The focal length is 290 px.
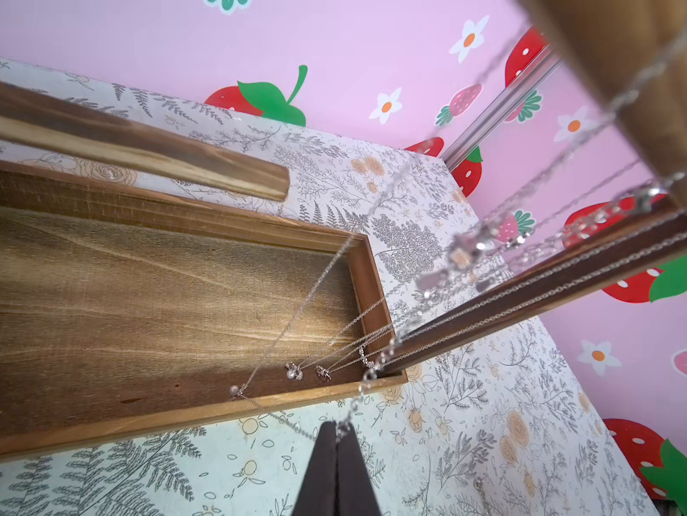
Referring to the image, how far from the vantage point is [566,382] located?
18.48 inches

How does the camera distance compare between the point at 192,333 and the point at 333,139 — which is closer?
the point at 192,333

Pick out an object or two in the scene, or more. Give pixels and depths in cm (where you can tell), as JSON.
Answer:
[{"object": "tray", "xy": [165, 420], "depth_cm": 15.1}, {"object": "small pendant", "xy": [234, 391], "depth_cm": 20.6}, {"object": "necklace", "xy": [355, 401]}, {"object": "top bar", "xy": [678, 88]}]

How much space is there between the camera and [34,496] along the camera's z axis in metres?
0.140

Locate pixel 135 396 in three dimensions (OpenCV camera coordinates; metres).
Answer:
(-0.129, 0.080, 0.177)

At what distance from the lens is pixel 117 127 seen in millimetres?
95

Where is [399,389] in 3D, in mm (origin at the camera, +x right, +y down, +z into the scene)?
(57, 125, 288)

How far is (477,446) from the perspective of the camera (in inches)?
12.06

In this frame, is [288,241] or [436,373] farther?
[436,373]

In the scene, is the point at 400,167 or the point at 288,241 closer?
the point at 288,241

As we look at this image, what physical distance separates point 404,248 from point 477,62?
328mm

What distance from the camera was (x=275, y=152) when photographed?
0.360 m

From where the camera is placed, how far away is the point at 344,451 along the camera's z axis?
3.01 inches

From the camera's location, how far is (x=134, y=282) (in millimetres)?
206

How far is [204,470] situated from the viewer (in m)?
0.179

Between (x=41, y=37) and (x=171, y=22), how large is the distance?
102mm

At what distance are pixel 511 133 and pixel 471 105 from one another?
104 mm

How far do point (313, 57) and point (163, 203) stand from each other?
0.266 meters
